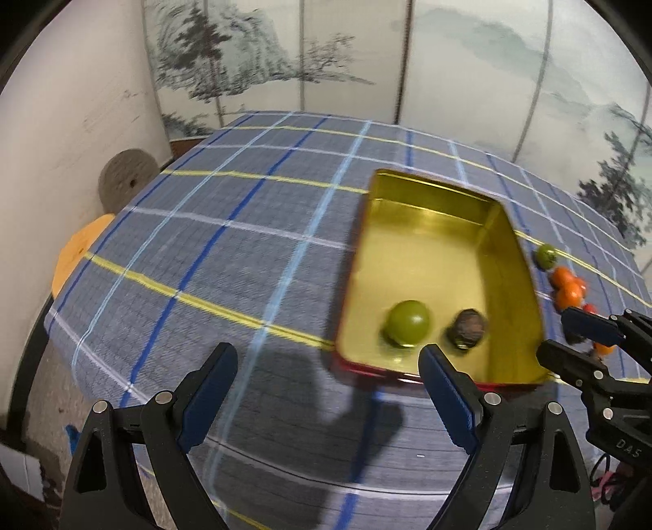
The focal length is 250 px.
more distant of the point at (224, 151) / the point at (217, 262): point at (224, 151)
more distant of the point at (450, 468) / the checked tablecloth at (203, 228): checked tablecloth at (203, 228)
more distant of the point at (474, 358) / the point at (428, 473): point at (474, 358)
